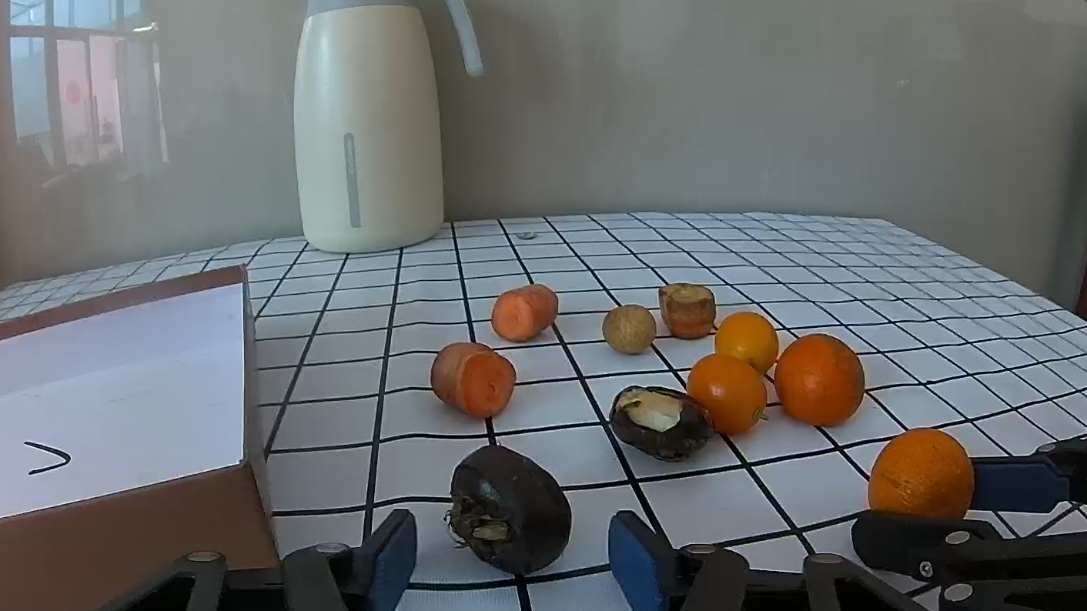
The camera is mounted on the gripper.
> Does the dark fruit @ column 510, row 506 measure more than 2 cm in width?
yes
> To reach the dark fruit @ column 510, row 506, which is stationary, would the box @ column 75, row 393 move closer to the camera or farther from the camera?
closer
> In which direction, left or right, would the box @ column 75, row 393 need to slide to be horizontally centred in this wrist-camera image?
right
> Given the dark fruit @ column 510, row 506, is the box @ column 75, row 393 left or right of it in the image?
left
